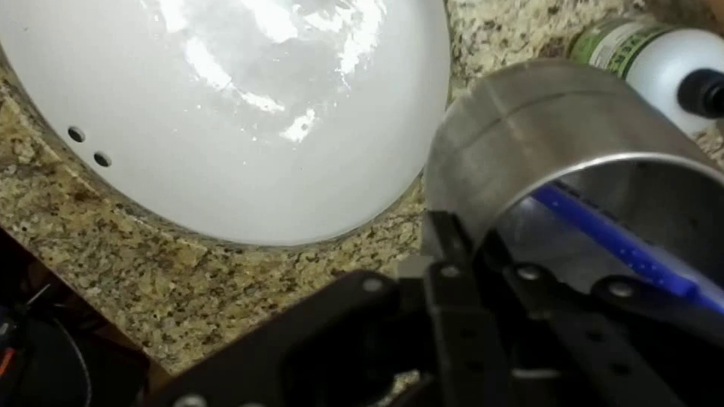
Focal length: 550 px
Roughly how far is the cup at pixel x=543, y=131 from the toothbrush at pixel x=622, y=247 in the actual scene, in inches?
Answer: 1.5 in
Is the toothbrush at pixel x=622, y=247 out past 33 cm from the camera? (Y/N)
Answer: N
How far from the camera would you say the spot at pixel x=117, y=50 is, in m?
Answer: 0.449 m
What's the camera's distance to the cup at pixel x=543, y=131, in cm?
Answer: 15.2 cm
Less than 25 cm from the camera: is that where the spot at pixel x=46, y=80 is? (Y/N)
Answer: N
